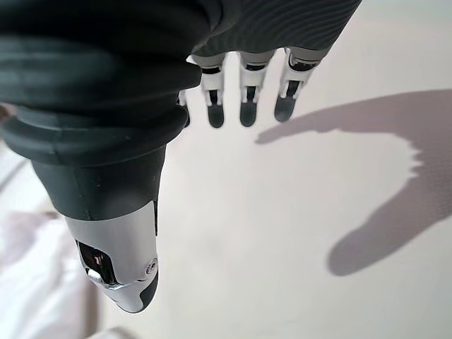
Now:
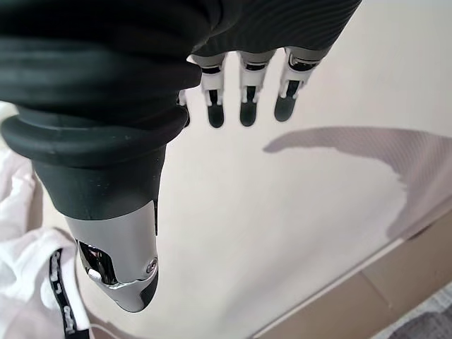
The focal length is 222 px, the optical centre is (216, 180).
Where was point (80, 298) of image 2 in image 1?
out of view
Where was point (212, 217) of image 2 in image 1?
[314, 273]
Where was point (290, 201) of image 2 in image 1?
[433, 235]
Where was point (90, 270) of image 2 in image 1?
on the gripper
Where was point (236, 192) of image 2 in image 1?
[343, 231]
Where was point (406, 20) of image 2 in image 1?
out of view
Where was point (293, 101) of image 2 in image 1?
on the gripper
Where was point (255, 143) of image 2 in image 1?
[352, 161]
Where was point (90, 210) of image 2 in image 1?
on the gripper
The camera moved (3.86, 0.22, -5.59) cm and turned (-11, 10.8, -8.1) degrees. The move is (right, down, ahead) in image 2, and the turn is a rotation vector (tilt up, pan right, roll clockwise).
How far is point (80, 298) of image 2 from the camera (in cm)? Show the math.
In image 1: out of view, so can't triangulate
Depth by eye ≈ 24.1 cm
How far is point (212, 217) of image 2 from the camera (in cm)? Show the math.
In image 1: (314, 273)
Lens distortion: small
Corrected for the turn = (314, 273) rotated by (11, -10.8, 8.1) degrees = (254, 231)
Shift in x = 254 − 212 = 42 px
Pixels from centre = 254 − 216 = 38 px
Depth = (focal length × move right − pixels from centre × move ahead) / shift = (222 × 3.86 − 38 × (-5.59)) / 42 = (856.92 − (-212.42)) / 42 = 1069.34 / 42 = 25.5 cm
